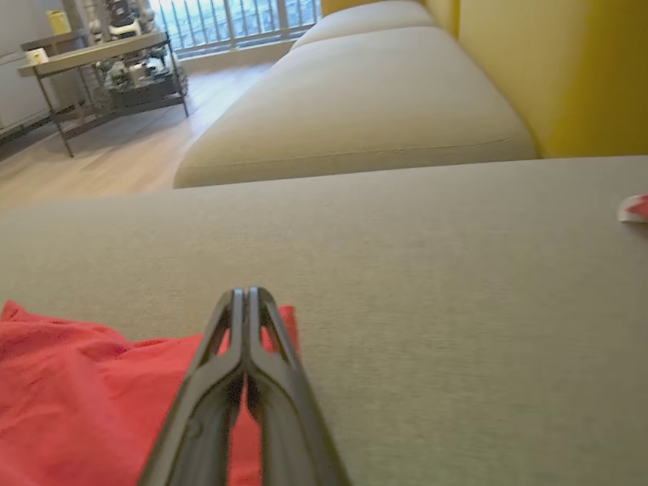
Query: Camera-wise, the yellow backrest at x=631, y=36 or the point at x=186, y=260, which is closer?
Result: The point at x=186, y=260.
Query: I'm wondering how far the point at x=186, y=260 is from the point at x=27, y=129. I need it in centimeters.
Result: 309.5 cm.
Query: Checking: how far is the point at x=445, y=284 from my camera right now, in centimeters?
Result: 27.7 cm.
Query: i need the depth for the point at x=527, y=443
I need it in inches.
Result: 7.7 in.
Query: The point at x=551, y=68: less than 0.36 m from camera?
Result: No.
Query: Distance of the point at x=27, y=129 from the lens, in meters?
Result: 2.589 m.
